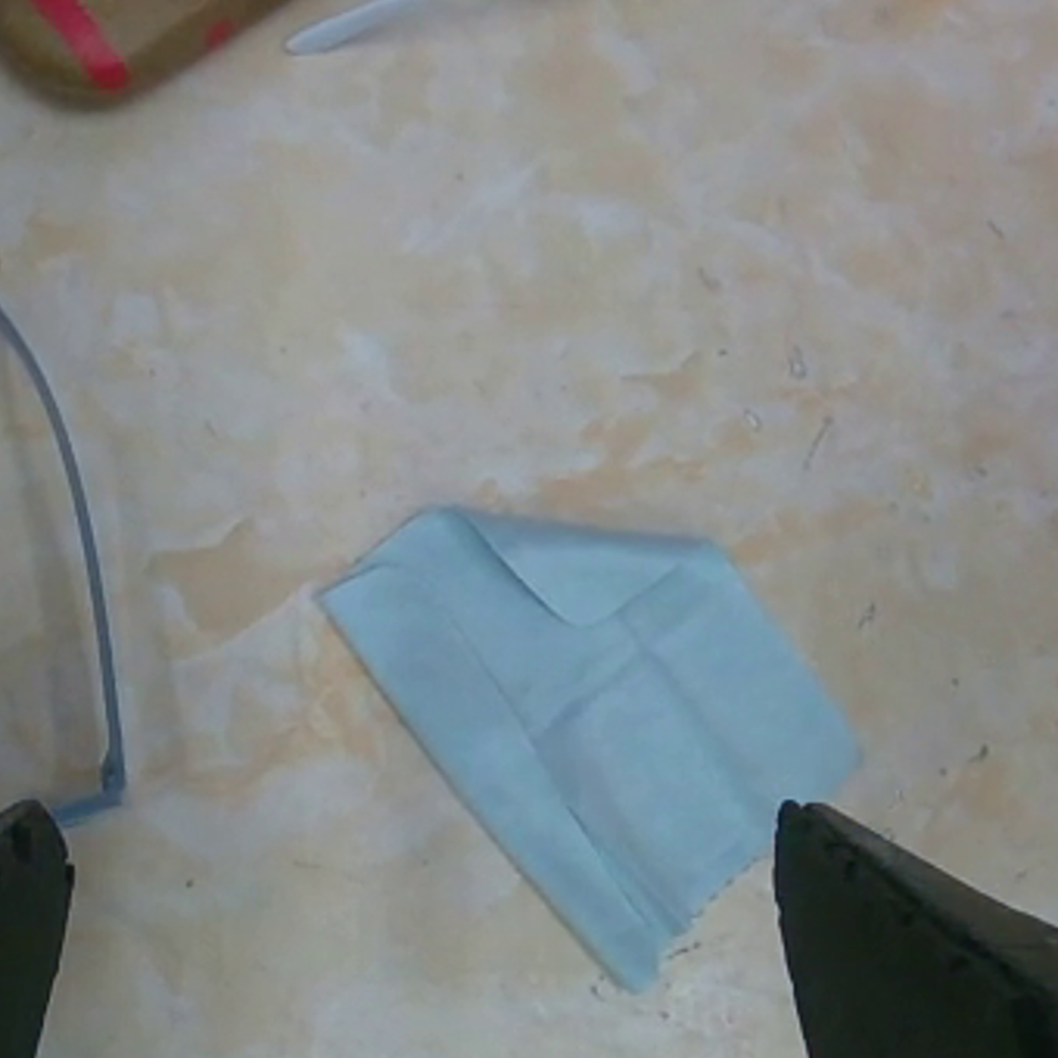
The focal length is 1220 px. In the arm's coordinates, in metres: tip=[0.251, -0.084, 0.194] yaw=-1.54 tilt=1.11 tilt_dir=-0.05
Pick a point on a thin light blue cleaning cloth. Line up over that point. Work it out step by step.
Thin light blue cleaning cloth: at (602, 692)
Where the gripper would land: (317, 904)
Offset right in the image ≈ 0.079 m
Offset up in the image ≈ 0.060 m
Image right, in the arm's axes = (cos(yaw), sin(yaw)) = (cos(-1.54), sin(-1.54)) = (0.031, -1.000)
Image up, in the arm's axes = (-sin(yaw), cos(yaw)) = (1.000, 0.031)
Move = offset right * image right + offset up * image up = 0.079 * (0.031, -1.000) + 0.060 * (1.000, 0.031) = (0.062, -0.077) m
New position = tip + move = (0.251, -0.084) + (0.062, -0.077) = (0.313, -0.161) m
Distance to move = sqrt(0.062^2 + (-0.077)^2) = 0.099 m
Lined up before the move (within 0.02 m)? 0.099 >= 0.02, so no
